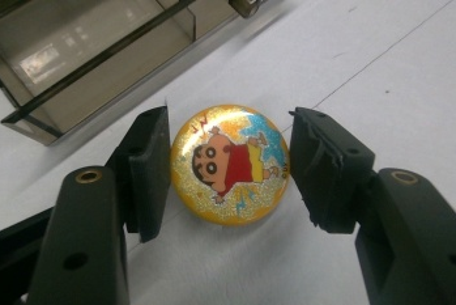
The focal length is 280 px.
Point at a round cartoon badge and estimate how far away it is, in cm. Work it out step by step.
Location: (229, 151)
Opposite edges: (229, 105), (229, 224)
Size in pixels = 224 - 105 = 119 px
Real size ~ 4.1 cm
Distance from the camera = focal length * real size / size in pixels = 280 * 4.1 / 119 = 9.6 cm
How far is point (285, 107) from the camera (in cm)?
12.6
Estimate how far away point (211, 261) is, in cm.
11.0
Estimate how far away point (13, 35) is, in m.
0.129
